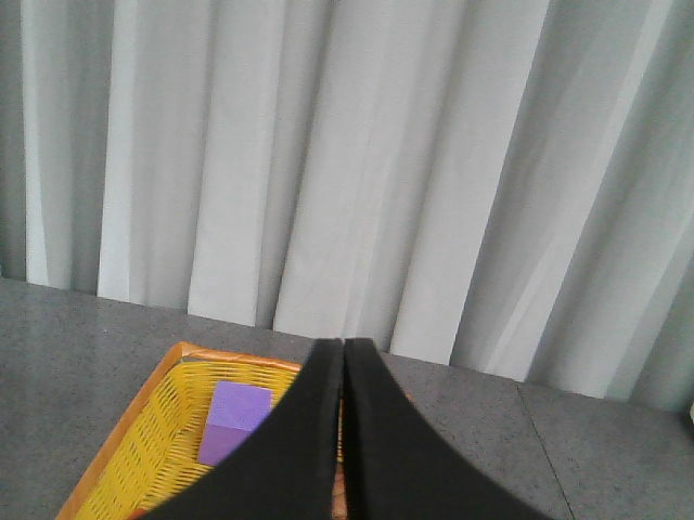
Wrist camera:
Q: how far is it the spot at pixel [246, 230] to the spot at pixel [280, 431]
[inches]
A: roughly 27.3 in
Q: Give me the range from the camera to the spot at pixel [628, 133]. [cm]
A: Depth: 71.3 cm.
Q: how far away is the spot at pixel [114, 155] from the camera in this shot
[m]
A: Somewhere near 0.721 m.
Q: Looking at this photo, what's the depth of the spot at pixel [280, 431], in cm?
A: Its depth is about 7.6 cm.
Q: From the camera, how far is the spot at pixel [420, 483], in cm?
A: About 6.3 cm.
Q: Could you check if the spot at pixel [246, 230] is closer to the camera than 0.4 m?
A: no
